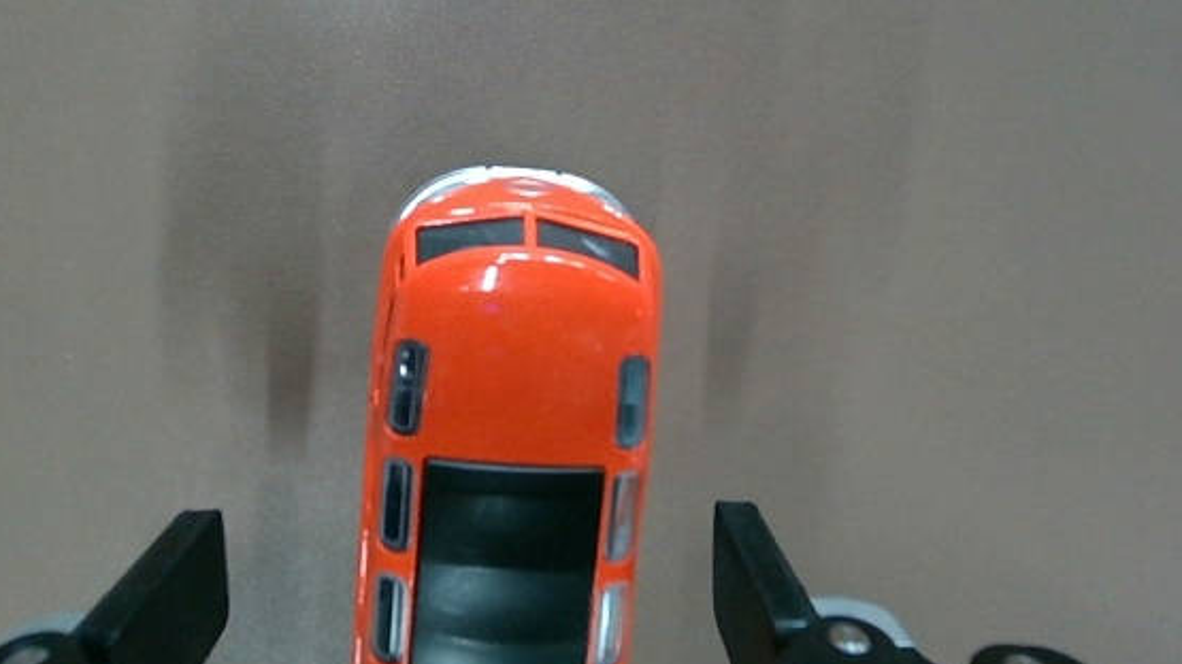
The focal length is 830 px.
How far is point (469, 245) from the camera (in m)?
0.123
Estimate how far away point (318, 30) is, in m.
0.164
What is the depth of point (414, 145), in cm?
16.7
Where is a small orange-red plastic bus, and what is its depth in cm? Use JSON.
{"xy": [522, 277], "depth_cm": 12.0}
